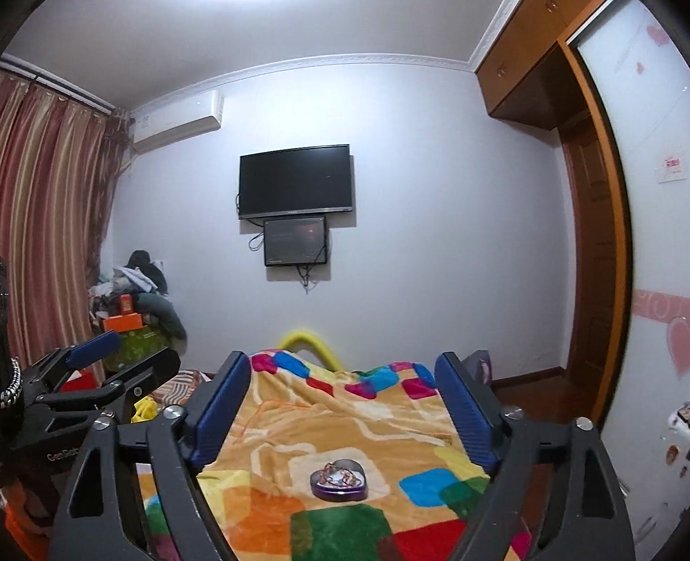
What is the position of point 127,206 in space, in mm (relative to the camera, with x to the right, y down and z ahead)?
(-1847, -647, 1738)

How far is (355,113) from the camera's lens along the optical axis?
163.6cm

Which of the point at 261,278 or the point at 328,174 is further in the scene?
the point at 261,278

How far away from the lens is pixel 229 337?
69.45 inches

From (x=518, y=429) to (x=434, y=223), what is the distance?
1720mm

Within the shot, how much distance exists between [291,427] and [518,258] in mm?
1801

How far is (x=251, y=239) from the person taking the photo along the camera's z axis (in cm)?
171.7

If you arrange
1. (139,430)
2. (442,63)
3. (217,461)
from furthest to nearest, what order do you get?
(442,63), (217,461), (139,430)

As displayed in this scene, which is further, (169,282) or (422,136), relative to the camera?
(169,282)

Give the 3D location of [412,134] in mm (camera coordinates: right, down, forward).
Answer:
(455, -981, 1631)

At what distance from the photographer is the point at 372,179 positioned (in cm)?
166.2

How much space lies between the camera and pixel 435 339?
1715mm

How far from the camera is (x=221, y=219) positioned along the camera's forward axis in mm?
1716

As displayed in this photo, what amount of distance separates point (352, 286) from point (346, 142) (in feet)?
3.112

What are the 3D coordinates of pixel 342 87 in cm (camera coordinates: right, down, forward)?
(-1.2, -138.6, 162.6)

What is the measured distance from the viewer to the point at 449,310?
169.9 cm

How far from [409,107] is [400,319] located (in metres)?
1.468

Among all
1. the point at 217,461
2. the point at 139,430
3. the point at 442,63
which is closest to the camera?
the point at 139,430

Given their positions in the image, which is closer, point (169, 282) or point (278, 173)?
point (278, 173)

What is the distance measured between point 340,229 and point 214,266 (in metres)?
0.895

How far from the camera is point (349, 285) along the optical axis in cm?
171.1

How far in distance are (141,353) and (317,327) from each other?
1.217 meters

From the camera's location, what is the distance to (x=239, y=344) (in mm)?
1765
